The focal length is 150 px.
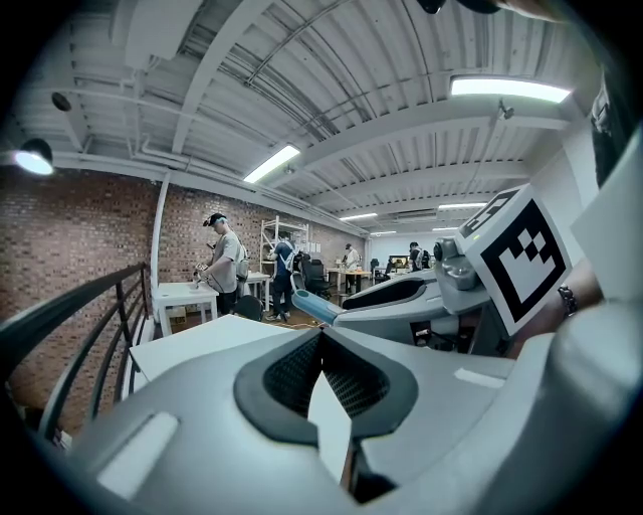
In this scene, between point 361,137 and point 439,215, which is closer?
point 361,137

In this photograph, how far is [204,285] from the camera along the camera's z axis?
1600 millimetres

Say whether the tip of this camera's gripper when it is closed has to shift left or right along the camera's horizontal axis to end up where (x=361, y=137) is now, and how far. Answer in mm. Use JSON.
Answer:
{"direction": "right", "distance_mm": 511}

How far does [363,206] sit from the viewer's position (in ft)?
16.511

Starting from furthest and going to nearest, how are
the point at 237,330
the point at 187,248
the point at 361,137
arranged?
1. the point at 187,248
2. the point at 361,137
3. the point at 237,330

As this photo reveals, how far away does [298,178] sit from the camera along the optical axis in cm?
334.3

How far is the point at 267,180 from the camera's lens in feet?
9.825

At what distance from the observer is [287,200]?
384.3 cm

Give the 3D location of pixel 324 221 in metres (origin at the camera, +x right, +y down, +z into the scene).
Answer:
(0.050, -1.136, 4.912)

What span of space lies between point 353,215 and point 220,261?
4194 mm

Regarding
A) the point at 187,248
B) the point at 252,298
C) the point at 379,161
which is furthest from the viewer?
the point at 379,161

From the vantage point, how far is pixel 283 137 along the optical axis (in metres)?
1.984

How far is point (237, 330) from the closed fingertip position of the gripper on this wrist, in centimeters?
78.3

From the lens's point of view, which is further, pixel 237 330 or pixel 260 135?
pixel 260 135

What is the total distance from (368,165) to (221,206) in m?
3.097

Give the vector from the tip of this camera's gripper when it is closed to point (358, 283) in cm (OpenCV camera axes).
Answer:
(104.6, 74.2, 427.5)

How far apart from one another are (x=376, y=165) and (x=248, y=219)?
2993 millimetres

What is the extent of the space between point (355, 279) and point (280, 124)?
4.232 meters

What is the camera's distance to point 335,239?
5.468 m

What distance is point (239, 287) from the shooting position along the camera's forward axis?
168.1 centimetres

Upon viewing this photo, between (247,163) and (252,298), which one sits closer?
(252,298)

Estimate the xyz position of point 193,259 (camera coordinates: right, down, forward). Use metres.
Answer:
(-2.334, 0.049, 2.267)

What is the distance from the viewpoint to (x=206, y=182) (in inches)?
92.31

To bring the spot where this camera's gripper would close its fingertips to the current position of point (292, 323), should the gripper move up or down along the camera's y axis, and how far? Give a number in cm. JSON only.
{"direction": "down", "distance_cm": 109.4}

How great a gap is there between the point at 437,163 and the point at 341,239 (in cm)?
390.0

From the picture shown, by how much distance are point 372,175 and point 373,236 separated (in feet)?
9.320

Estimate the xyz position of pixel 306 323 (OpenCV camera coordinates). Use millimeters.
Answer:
(-268, 1159, 2487)
